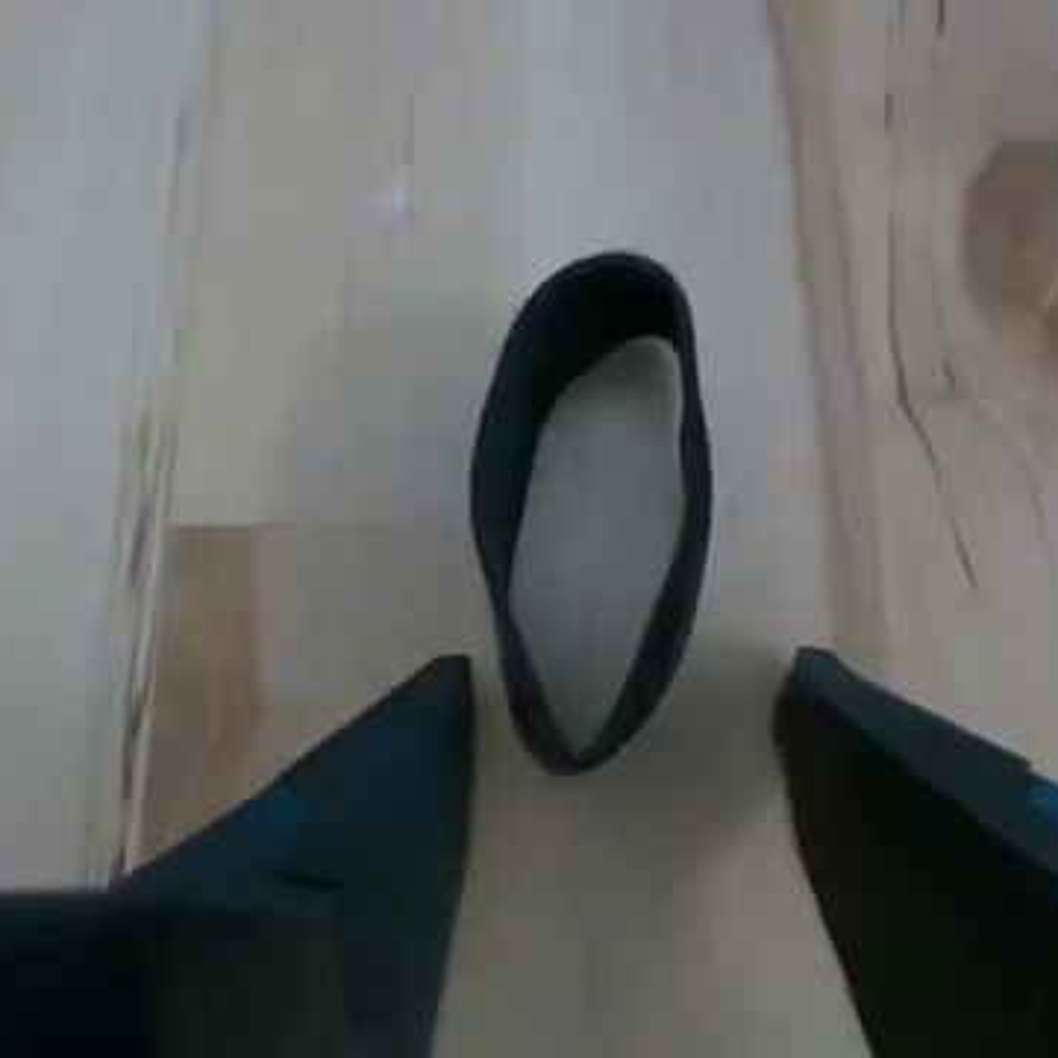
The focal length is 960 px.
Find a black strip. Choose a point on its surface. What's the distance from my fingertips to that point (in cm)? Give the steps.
Where the fingertips would meet: at (642, 690), depth ≈ 10.9 cm
Black strip: at (612, 298), depth ≈ 11.8 cm
Forward = object depth − fingertip depth = 11.8 − 10.9 = 0.9 cm
Right of the fingertips ≈ -0.3 cm
Down from the fingertips ≈ -4.7 cm
Straight-line distance = √(forward² + right² + down²) = √(0.9² + (-0.3)² + (-4.7)²) = 4.8 cm
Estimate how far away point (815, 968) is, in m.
0.104
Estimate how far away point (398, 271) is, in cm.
12.6
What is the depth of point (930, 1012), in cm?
7.2
